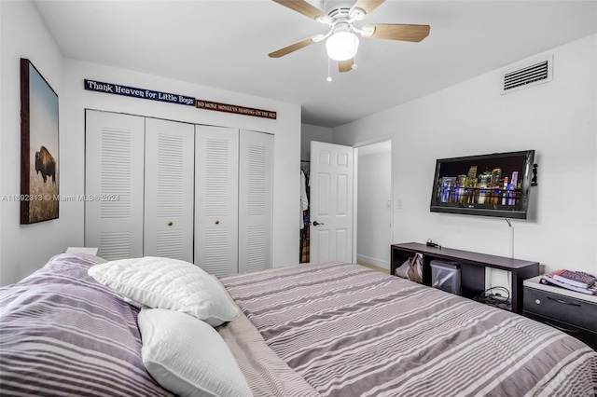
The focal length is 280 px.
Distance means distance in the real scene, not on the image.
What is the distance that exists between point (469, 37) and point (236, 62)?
2043 millimetres

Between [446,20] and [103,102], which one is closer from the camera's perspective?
[446,20]

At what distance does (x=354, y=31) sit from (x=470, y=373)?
1.97m

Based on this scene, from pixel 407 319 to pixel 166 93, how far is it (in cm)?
316

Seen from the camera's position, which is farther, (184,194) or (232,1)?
(184,194)

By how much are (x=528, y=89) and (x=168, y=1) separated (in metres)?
3.11

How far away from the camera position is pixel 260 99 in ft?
11.8

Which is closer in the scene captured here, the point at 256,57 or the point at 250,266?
the point at 256,57

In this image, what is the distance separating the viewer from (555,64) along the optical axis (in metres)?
2.38

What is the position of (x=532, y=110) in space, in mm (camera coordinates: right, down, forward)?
(2147, -810, 2527)

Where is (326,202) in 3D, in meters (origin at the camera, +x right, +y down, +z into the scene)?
(0.44, 0.06, 4.21)

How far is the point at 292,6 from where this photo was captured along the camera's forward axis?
1544mm

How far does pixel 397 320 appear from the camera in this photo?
132cm

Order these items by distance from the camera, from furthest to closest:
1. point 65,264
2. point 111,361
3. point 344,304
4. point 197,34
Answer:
1. point 197,34
2. point 344,304
3. point 65,264
4. point 111,361

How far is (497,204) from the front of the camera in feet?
8.56

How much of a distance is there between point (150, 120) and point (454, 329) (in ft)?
10.5

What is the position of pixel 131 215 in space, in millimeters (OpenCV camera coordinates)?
(-1745, 181, 2883)

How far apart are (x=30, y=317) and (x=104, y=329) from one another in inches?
6.2

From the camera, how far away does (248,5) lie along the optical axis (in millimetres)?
1855

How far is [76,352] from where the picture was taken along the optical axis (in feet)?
1.87

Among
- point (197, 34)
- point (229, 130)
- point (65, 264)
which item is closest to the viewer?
point (65, 264)

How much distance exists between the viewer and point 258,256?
360cm

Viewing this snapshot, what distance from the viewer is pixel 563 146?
7.64 feet
